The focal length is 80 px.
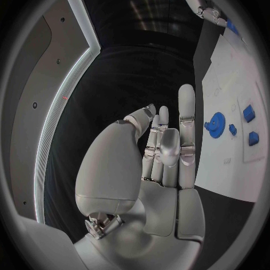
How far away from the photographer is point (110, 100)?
72.0 centimetres

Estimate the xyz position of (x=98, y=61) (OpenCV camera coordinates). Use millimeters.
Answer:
(-652, -1037, 1056)

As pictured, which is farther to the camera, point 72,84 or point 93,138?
point 72,84

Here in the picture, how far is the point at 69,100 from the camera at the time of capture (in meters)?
0.98

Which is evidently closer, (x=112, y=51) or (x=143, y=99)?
(x=143, y=99)

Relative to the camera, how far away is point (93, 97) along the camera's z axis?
0.80 metres

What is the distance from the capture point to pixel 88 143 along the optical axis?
0.67 meters

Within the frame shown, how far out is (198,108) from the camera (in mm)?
286

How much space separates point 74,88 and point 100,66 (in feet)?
1.86

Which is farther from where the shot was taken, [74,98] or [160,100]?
[74,98]

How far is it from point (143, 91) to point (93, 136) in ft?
1.82

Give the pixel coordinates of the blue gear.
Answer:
(215, 122)

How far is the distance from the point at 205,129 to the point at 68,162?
1160 millimetres

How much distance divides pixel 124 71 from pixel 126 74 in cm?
6.1

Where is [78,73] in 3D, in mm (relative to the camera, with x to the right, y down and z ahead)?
(-1004, -866, 996)

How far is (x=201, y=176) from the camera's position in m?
0.18

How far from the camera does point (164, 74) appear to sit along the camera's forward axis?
2.072ft

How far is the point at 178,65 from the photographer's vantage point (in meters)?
0.62
